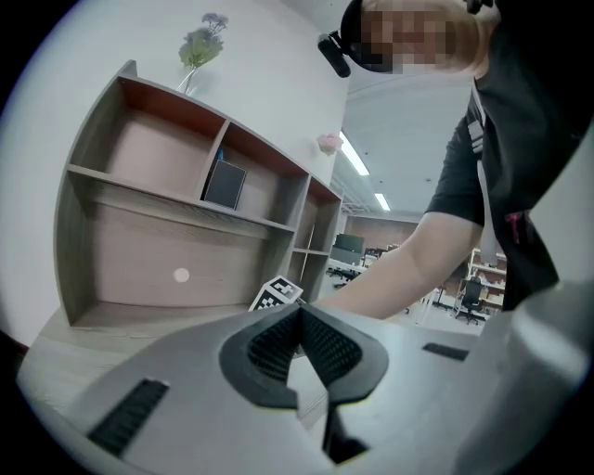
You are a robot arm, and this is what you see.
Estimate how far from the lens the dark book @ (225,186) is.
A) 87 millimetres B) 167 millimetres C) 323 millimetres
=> C) 323 millimetres
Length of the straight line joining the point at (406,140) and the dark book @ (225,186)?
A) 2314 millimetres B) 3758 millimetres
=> A) 2314 millimetres
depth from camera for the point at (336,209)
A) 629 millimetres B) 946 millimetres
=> A) 629 millimetres
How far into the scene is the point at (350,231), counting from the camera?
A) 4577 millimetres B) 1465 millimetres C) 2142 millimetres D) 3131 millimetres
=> A) 4577 millimetres
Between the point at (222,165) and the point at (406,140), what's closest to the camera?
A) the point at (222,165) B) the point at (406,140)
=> A) the point at (222,165)
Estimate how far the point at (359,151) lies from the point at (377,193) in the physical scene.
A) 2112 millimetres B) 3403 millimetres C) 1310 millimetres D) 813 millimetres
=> C) 1310 millimetres
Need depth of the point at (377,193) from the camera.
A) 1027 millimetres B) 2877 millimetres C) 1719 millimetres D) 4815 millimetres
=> B) 2877 millimetres
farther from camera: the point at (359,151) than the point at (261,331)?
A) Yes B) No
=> A) Yes
